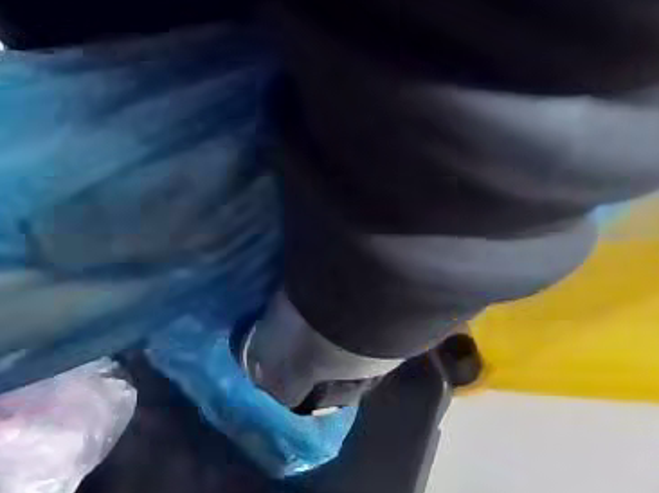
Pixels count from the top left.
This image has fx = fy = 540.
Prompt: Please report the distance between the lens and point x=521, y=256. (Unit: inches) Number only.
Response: 4.6

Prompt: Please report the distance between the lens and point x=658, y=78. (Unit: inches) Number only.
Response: 3.8

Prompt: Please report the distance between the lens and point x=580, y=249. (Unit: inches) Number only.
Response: 4.5

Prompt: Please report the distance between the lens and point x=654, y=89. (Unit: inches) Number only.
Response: 3.6

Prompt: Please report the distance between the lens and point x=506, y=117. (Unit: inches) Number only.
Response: 4.0

